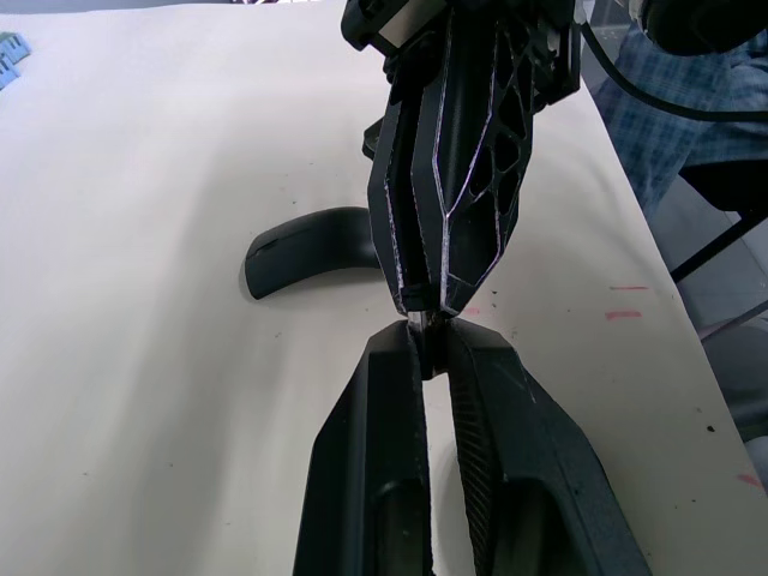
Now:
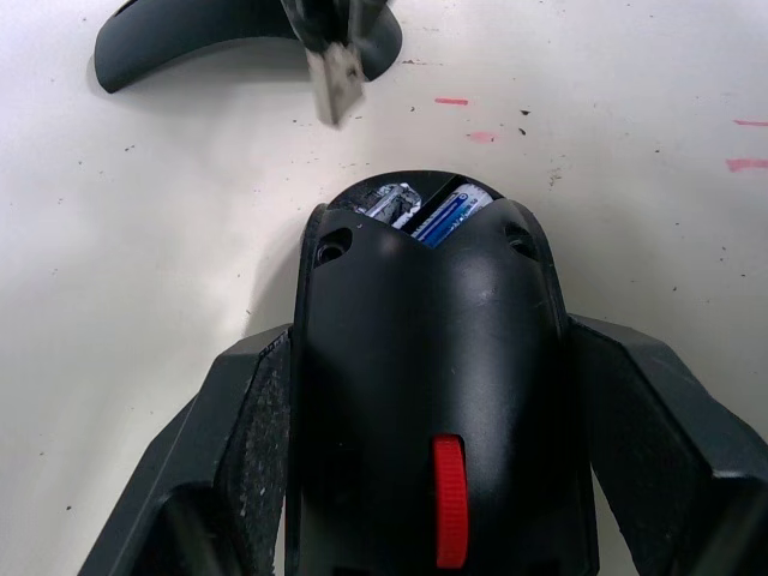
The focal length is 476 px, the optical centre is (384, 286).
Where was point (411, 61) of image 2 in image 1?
hidden
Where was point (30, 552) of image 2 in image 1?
[289, 551]
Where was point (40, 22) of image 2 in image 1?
[200, 252]
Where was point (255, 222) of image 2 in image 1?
hidden
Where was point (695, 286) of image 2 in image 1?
[590, 388]
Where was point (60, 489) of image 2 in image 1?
[294, 521]
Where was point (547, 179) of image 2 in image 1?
[510, 333]
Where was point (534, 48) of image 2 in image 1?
hidden
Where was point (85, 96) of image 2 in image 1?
[242, 302]
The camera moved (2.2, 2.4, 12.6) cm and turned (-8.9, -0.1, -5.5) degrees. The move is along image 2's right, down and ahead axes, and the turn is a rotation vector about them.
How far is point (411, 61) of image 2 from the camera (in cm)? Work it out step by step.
Match in image 1: hidden, so can't triangulate
Estimated depth ≈ 17.5 cm
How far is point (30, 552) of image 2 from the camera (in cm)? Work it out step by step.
Match in image 1: (289, 551)
Lens distortion: small
Without the rotation = (289, 551) rotated by (8.9, 0.1, 5.5) degrees = (276, 452)
Shift in x = 276 - 30 = 246 px
Pixels from centre = 276 - 384 = -108 px
Depth = (focal length × move right - pixels from centre × move ahead) / shift = (476 × 2.2 - (-108) × 12.6) / 246 = (1047.2 - (-1360.8)) / 246 = 2408 / 246 = 9.8 cm
